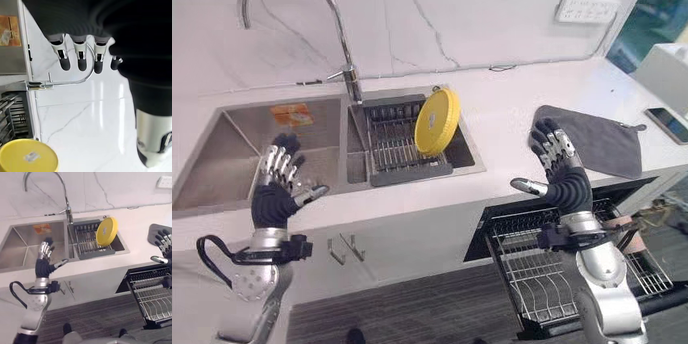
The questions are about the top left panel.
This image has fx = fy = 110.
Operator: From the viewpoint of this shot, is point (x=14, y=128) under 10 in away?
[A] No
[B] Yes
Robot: A
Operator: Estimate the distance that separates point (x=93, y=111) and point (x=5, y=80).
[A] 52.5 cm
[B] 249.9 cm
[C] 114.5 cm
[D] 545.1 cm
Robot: A
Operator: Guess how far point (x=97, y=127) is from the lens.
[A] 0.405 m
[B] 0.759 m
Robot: B
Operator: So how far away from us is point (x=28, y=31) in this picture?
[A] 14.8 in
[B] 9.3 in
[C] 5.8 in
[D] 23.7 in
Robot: D
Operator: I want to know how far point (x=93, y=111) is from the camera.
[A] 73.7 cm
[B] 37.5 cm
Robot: A
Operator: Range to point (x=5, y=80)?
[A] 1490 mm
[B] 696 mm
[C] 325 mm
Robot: C
